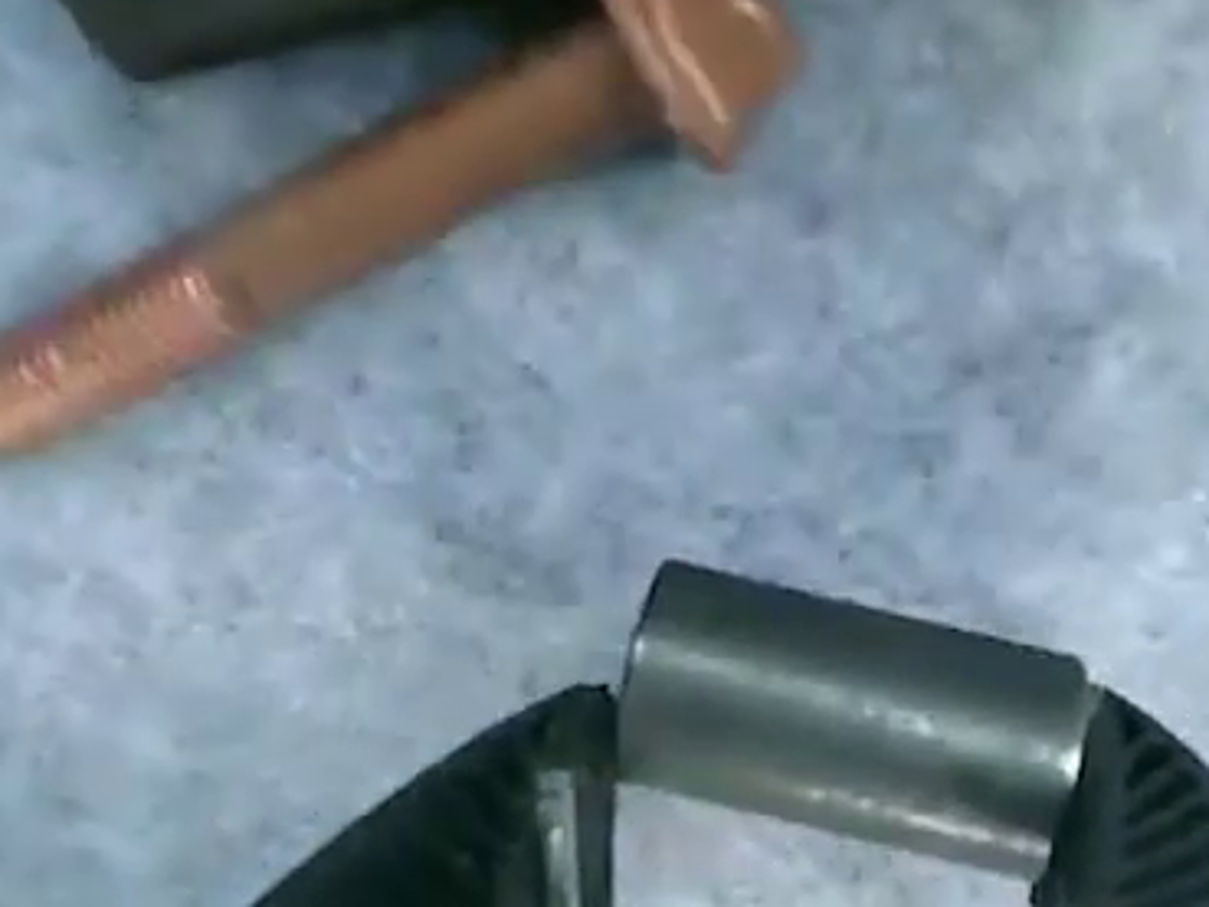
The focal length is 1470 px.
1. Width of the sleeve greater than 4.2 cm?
No.
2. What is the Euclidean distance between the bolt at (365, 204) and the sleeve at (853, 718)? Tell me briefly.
Roughly 5.3 cm.
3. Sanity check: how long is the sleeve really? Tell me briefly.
3.5 cm, roughly.
